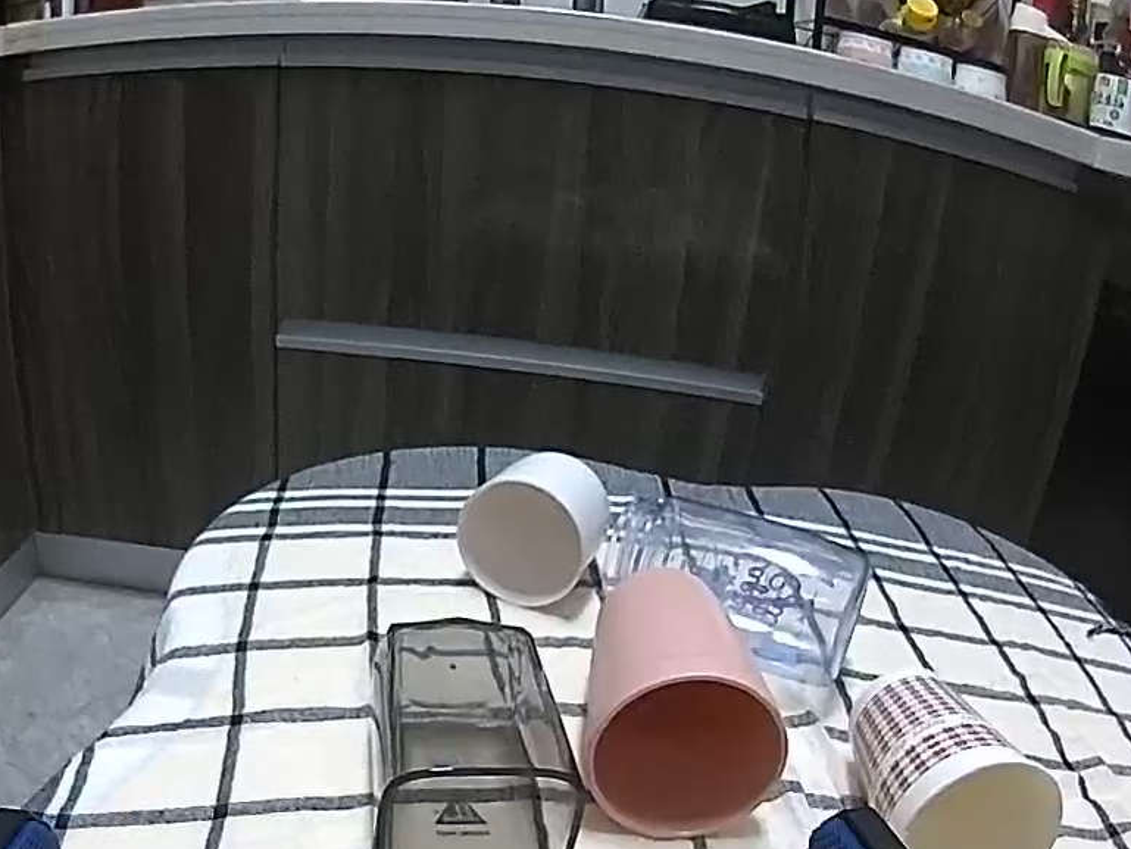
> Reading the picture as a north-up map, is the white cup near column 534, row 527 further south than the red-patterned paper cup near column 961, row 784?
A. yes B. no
B
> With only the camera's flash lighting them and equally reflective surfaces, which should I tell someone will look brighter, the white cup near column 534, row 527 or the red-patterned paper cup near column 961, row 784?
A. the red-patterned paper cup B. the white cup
A
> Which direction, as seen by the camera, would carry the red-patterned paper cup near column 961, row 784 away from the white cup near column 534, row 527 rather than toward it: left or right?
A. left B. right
B
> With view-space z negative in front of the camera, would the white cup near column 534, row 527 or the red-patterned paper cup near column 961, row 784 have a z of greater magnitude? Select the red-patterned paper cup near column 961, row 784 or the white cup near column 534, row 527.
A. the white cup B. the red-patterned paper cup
A
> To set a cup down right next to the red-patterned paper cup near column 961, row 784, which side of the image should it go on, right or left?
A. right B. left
A
